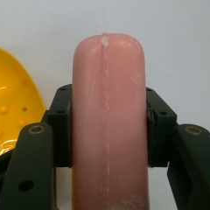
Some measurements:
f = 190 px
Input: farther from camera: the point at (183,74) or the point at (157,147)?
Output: The point at (183,74).
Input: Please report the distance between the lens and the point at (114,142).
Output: 2.8 inches.
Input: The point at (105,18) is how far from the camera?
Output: 9.1 inches.
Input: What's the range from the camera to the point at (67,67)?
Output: 8.1 inches.
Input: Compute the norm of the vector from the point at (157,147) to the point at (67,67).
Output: 6.0 inches.
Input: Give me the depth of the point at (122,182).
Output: 2.8 inches.
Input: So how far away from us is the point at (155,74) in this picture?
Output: 8.5 inches.
